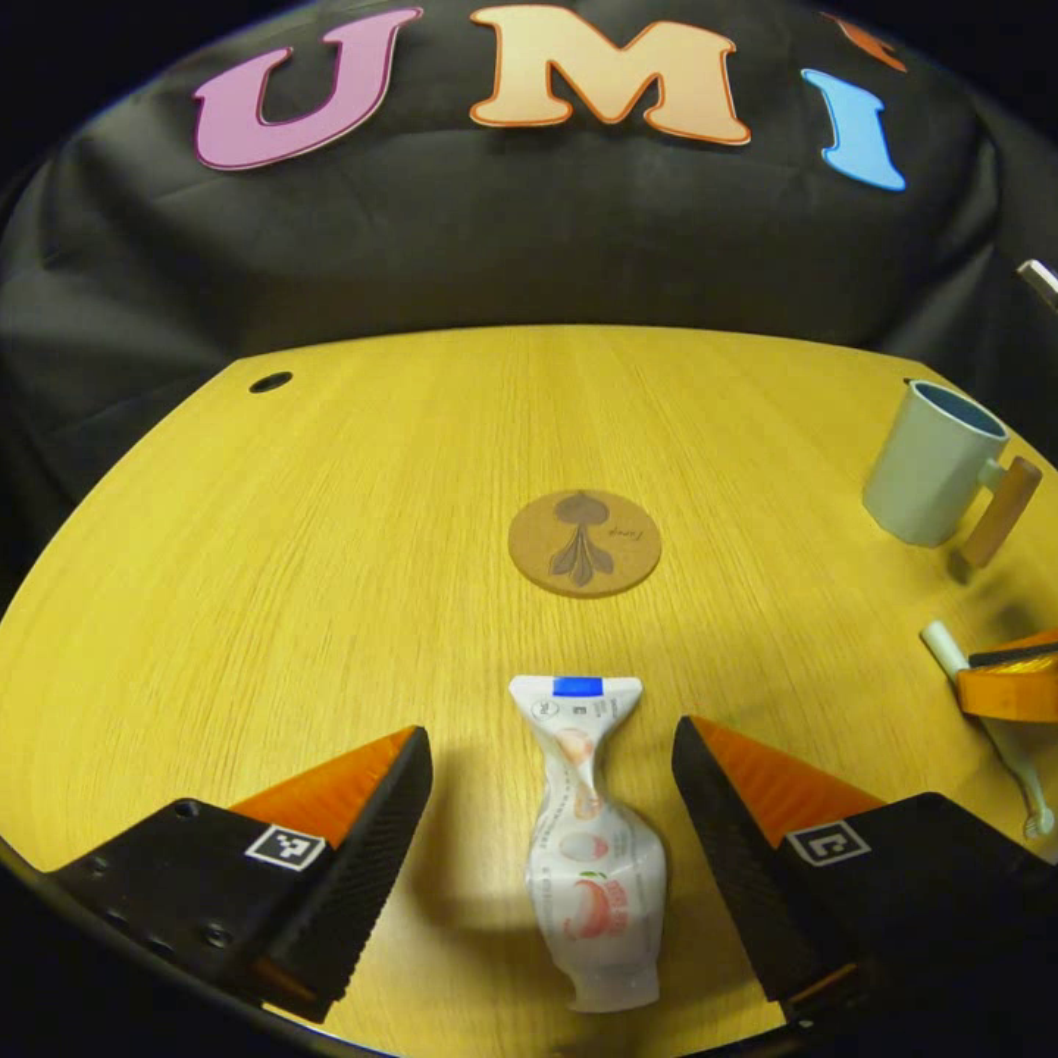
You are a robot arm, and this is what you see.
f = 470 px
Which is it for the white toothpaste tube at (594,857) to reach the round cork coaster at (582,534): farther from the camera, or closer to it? Farther.
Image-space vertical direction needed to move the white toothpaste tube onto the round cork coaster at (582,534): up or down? Up.
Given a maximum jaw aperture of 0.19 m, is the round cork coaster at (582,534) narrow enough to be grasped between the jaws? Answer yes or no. Yes.
